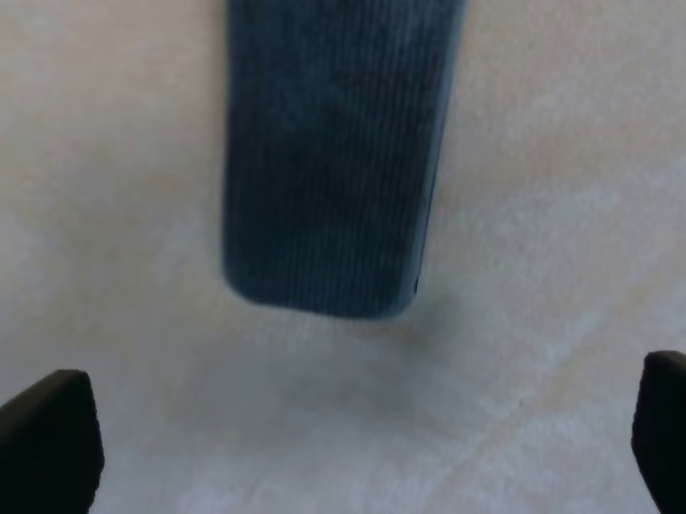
The photo places point (x=131, y=148) at a depth of 0.194 metres.
Point (x=582, y=210) and point (x=131, y=148) are 0.129 metres apart.
Between point (x=256, y=101) and point (x=124, y=210), the greater distance from the camera belongs to point (x=124, y=210).
Of point (x=344, y=485) and point (x=423, y=62), the one in front from the camera's view is point (x=423, y=62).
Looking through the camera, point (x=507, y=155) is about 0.174 metres away.
Measured point to point, point (x=256, y=101) and point (x=423, y=62) are 0.044 metres apart.
Measured from the camera, point (x=582, y=210) is 0.175 metres away.
The segment joining point (x=344, y=485) and point (x=124, y=210) has a length of 0.118 metres.
